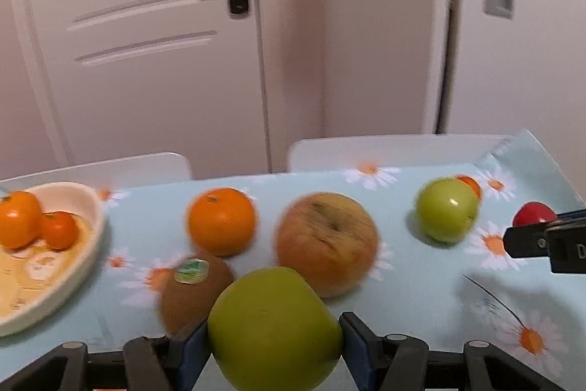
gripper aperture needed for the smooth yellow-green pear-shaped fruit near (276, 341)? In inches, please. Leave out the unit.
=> 1.7
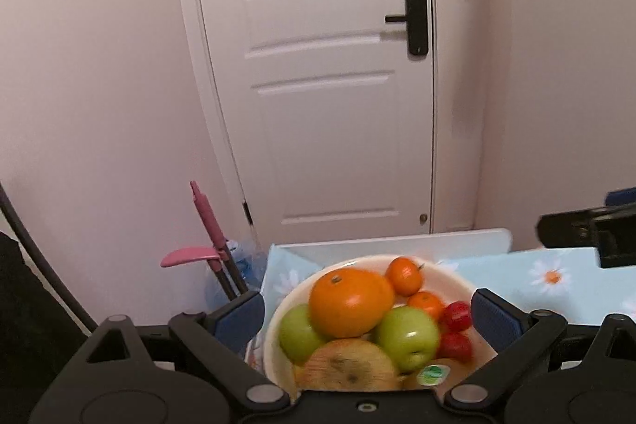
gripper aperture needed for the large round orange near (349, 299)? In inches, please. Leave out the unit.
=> 2.6
